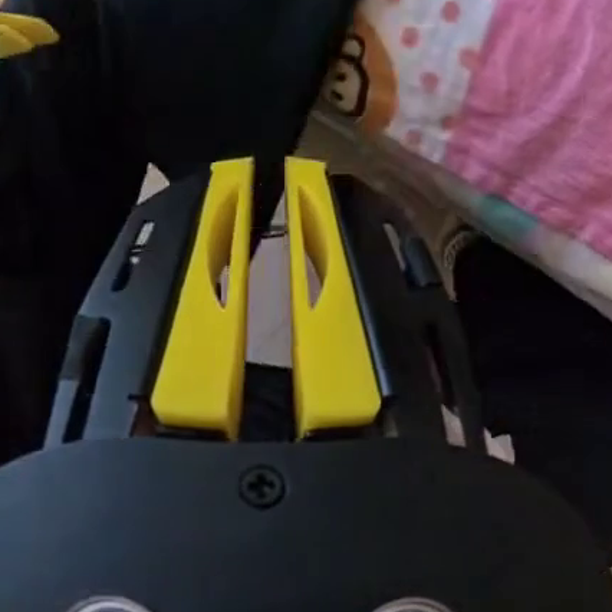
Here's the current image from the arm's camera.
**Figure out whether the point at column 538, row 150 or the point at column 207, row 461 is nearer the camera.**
point at column 207, row 461

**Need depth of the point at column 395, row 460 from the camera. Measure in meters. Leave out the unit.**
0.058

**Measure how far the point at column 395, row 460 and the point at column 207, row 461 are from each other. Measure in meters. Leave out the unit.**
0.026

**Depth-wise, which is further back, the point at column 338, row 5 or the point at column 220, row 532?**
point at column 338, row 5

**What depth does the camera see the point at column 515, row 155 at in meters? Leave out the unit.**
0.098

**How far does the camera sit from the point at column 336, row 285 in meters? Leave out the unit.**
0.084

